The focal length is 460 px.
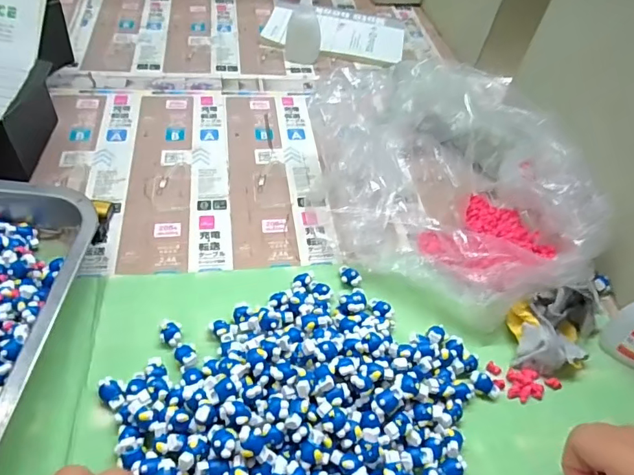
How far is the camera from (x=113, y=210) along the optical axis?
41.0 centimetres

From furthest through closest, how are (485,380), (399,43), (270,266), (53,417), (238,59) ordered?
1. (399,43)
2. (238,59)
3. (270,266)
4. (485,380)
5. (53,417)

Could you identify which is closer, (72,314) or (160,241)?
(72,314)

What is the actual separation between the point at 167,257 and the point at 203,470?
0.599ft

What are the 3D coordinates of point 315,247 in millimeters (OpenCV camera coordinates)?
(-1, 9, 412)

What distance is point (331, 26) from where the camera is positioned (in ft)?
2.22

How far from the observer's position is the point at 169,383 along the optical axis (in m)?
0.30

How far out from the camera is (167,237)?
1.316 feet

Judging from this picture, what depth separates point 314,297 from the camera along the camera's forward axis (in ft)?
1.19

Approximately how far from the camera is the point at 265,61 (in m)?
0.61

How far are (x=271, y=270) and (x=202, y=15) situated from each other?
47.1cm

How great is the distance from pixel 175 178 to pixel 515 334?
335 mm

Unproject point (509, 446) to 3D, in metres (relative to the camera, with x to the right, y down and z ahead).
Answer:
(0.131, 0.142, 0.313)

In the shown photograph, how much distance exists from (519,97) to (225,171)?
34.7 cm

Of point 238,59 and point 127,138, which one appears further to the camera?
point 238,59

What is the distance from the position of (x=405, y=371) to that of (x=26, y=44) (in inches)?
17.51

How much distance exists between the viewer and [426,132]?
19.20 inches

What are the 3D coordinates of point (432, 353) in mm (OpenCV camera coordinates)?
(84, 84, 334)

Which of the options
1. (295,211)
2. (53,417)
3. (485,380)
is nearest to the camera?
(53,417)

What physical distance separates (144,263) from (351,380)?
19.8cm

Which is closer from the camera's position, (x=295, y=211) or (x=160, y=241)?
(x=160, y=241)

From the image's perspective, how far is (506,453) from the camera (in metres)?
0.31

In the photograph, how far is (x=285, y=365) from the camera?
0.975 feet
